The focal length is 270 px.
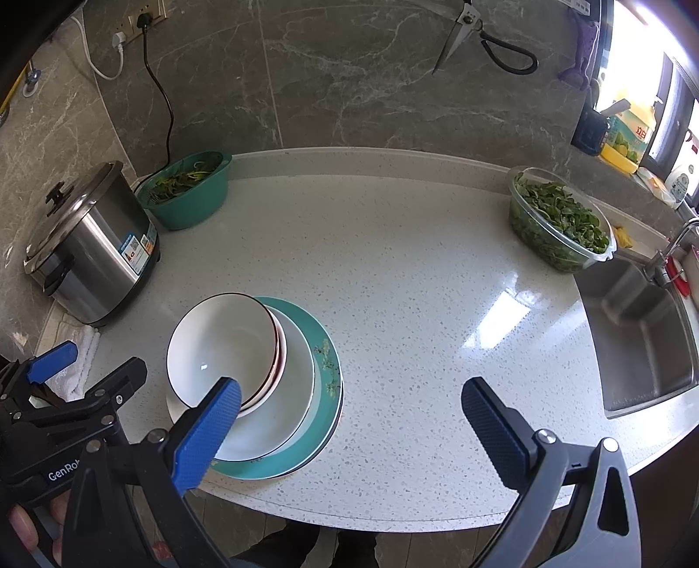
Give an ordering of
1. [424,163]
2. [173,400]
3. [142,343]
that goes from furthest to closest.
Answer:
[424,163] → [142,343] → [173,400]

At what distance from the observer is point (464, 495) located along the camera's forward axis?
25.0cm

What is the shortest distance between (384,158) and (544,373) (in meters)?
0.584

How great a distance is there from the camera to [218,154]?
1.979 ft

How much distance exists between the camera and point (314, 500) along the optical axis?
0.266 meters

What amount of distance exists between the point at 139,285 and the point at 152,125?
20.98 inches

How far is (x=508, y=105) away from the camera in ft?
1.383

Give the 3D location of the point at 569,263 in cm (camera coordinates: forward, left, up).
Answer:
(40.0, -45.2, 7.3)

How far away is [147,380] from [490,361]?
58.1 cm

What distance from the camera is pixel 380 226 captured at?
20.86 inches

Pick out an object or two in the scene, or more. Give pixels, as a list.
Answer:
- stacked dishes (253,385)

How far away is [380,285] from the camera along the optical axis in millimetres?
447

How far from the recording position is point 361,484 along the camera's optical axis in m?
0.276

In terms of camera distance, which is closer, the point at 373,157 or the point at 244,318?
the point at 244,318

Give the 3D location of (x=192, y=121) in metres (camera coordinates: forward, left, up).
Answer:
(0.553, 0.448, 0.516)

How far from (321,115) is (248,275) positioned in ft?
1.449

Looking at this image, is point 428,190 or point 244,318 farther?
point 428,190

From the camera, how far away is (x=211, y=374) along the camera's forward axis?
0.320 metres
